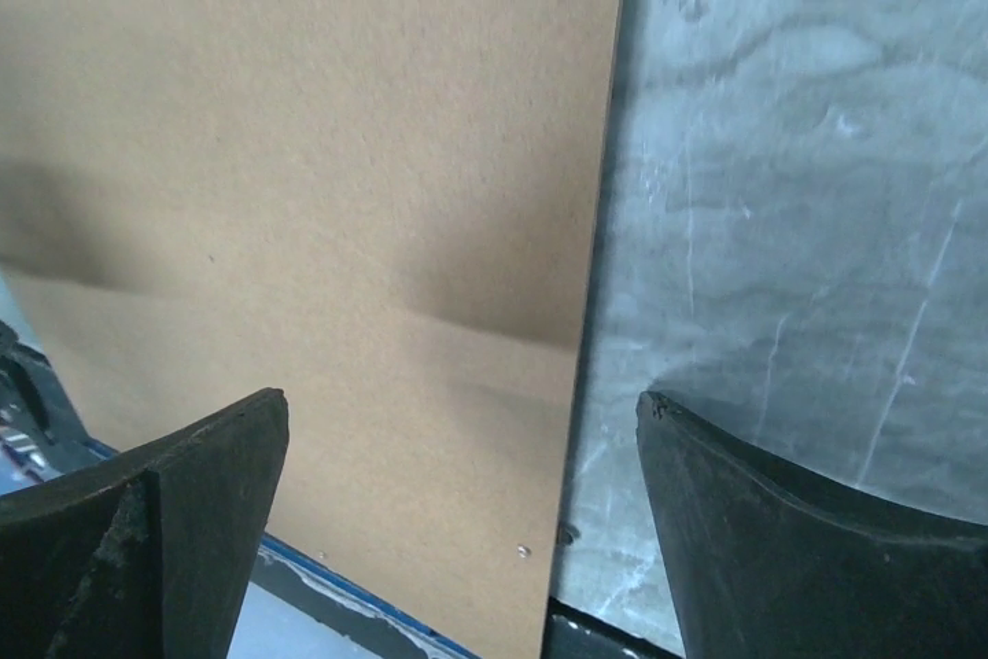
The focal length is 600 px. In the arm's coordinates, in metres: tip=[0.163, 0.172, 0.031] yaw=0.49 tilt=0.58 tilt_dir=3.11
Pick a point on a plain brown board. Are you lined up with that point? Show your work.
Plain brown board: pixel (276, 184)
Spot straight below the gripper: (502, 354)
Gap right in the picture ≈ -0.073 m
Gap up in the picture ≈ 0.037 m
Picture right, in the arm's axes = (cos(yaw), sin(yaw)) = (cos(0.49), sin(0.49)) = (0.882, 0.471)
Picture up, in the arm's axes = (-sin(yaw), cos(yaw)) = (-0.471, 0.882)
Move = gap right * picture right + gap up * picture up = -0.073 * (0.882, 0.471) + 0.037 * (-0.471, 0.882) = (-0.082, -0.002) m
Goal = tip + move = (0.163, 0.172) + (-0.082, -0.002) = (0.081, 0.170) m
Distance to move = sqrt((-0.082)^2 + (-0.002)^2) = 0.082 m
Lined up (within 0.02 m)? 0.082 >= 0.02, so no
